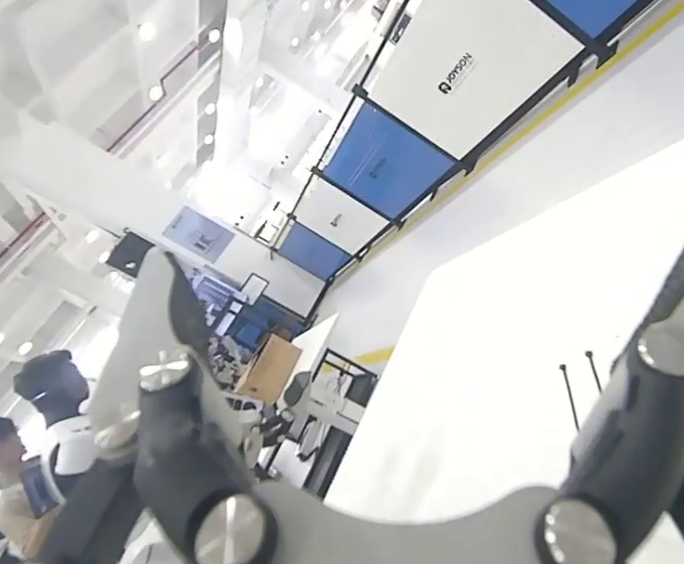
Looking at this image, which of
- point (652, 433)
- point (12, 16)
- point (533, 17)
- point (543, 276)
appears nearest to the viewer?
point (652, 433)

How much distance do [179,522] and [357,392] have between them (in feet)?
8.97

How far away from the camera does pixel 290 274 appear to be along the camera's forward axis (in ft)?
17.41

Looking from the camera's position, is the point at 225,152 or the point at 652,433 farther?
the point at 225,152

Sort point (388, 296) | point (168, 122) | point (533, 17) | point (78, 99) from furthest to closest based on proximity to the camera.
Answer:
point (168, 122), point (78, 99), point (388, 296), point (533, 17)

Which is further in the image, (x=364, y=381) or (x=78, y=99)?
(x=78, y=99)

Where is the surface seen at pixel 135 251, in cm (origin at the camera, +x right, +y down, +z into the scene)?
(-202.0, -37.4, 510.6)

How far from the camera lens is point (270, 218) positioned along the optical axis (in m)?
6.21

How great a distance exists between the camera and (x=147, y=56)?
5654 mm

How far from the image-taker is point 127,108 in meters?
5.95

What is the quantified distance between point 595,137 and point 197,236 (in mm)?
4224

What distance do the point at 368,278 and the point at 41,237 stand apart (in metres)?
4.10

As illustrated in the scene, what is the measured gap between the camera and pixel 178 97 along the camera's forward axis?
20.272 feet

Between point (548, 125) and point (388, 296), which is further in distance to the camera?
point (388, 296)

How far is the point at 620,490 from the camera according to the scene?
0.06 m

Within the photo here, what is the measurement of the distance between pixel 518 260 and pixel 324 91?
19.581 feet

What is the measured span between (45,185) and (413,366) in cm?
508.0

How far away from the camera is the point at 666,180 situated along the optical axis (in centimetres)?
38.7

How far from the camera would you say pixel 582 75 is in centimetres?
215.8

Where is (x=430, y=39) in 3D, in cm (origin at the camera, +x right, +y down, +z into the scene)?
(56.3, -146.6, 250.1)

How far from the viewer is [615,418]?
65 millimetres

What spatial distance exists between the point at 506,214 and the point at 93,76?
5.10 metres

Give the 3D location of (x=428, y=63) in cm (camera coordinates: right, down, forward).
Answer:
(58.2, -139.1, 265.4)
